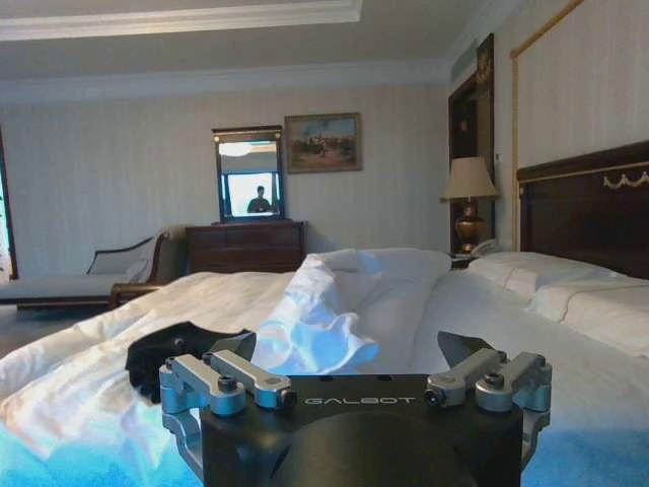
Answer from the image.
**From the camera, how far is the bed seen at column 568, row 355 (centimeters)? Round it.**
104 cm

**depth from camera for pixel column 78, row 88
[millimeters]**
4218 mm

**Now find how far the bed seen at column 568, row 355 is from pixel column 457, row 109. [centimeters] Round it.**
350 cm

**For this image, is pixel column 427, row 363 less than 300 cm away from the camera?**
Yes

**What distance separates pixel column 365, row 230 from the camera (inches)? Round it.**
170 in

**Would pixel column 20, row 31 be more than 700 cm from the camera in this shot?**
No

